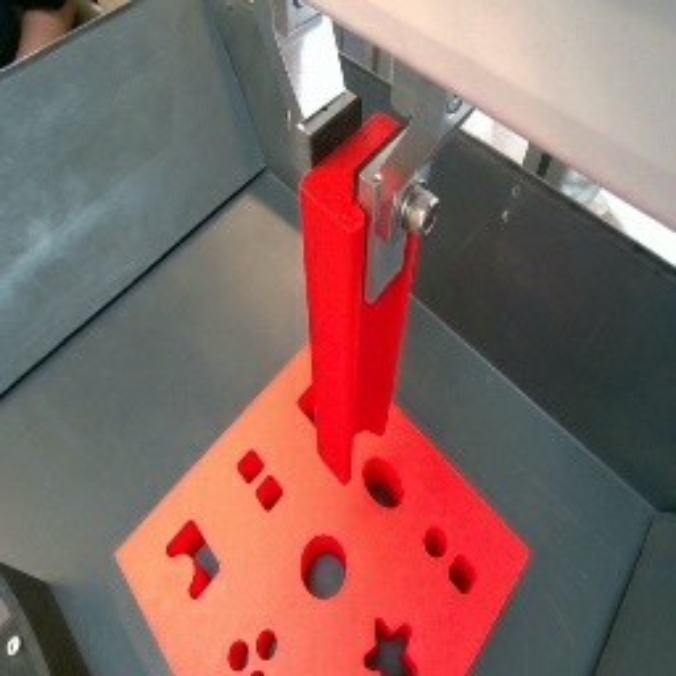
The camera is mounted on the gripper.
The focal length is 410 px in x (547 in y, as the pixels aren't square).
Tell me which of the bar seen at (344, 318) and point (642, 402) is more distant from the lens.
It's point (642, 402).
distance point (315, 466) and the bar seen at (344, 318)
About 22.1 centimeters.
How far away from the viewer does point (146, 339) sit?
Depth: 46.4 centimeters.
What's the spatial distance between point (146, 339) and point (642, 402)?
It's about 48.7 centimeters.
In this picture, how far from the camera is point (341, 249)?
Looks like 12.3 centimeters.
